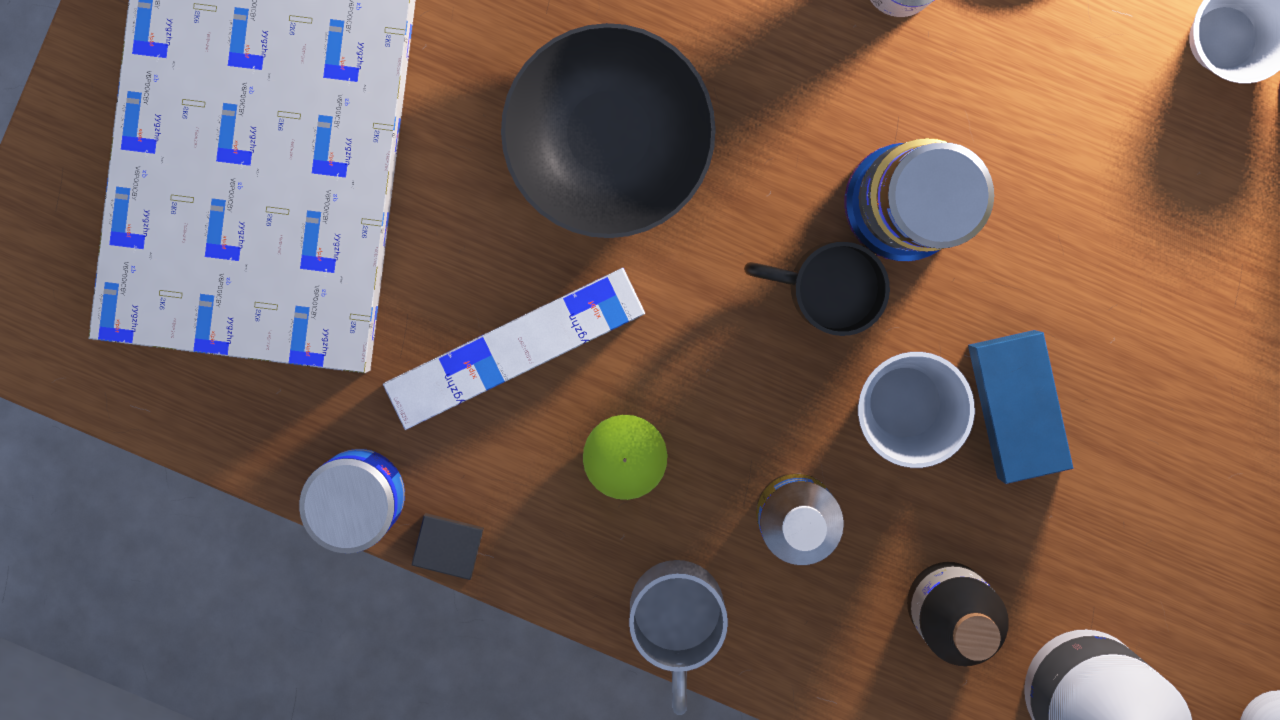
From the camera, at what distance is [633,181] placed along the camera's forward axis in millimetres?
2618

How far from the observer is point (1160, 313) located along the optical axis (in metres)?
2.627

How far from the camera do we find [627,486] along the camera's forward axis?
2581 mm

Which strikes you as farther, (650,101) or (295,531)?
(295,531)

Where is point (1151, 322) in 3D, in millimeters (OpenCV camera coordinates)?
(372, -27, 2627)

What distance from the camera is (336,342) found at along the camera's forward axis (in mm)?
2573

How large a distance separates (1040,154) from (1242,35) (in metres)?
0.169

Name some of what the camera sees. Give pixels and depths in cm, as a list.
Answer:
- cup [1238,38]: 261.6 cm

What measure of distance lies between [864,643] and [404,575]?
1019 mm

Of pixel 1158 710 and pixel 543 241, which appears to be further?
pixel 543 241

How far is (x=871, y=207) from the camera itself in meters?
2.378

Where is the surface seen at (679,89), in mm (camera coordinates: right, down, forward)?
(28, -195, 2599)

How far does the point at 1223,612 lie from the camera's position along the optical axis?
8.645 ft

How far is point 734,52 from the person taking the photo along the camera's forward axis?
262.1cm

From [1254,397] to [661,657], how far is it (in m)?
0.473

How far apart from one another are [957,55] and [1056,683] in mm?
466

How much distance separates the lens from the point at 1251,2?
101.54 inches
